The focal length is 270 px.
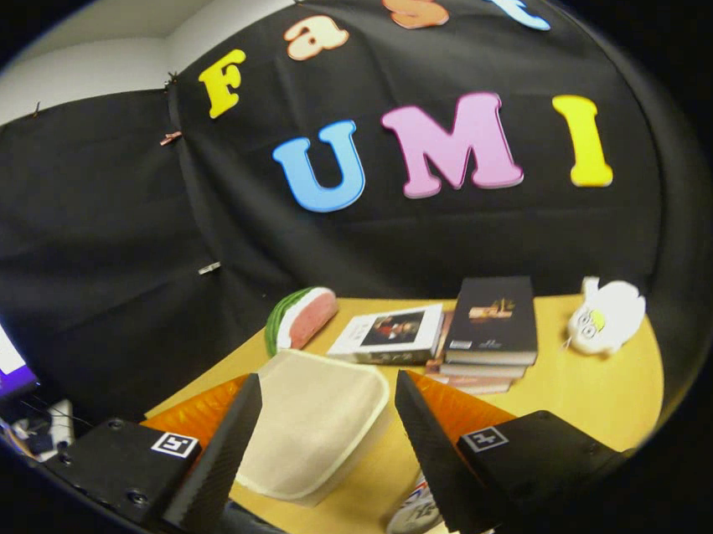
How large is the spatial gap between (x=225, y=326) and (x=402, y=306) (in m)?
0.82

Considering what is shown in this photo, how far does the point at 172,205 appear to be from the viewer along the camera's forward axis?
982mm

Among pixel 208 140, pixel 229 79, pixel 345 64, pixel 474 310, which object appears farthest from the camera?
pixel 208 140

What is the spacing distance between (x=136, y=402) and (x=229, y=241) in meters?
0.92

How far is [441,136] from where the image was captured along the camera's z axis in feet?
2.18

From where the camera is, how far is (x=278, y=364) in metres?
0.43

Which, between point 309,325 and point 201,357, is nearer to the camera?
point 309,325

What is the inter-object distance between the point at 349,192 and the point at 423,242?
29.3cm

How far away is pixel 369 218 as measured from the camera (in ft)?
2.84

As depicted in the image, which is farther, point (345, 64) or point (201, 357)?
point (201, 357)

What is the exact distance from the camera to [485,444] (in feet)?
0.21

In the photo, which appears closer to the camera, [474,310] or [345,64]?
[474,310]

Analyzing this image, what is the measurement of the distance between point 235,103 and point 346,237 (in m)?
0.77

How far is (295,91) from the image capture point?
0.73 meters

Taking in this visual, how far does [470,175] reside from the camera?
2.258ft

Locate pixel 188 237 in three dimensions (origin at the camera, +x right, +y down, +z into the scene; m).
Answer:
(-0.736, -0.151, 1.047)

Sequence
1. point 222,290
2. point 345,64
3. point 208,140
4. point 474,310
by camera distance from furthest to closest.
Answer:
point 222,290 > point 208,140 > point 345,64 > point 474,310

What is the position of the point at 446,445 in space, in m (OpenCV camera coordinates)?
(0.034, 0.071, 0.072)

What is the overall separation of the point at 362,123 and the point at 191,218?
2.869ft

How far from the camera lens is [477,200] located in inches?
28.09

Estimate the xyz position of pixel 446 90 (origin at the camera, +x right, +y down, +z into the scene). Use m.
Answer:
(0.267, -0.560, 0.586)

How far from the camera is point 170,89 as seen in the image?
89.0 cm

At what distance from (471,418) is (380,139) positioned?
0.81 m
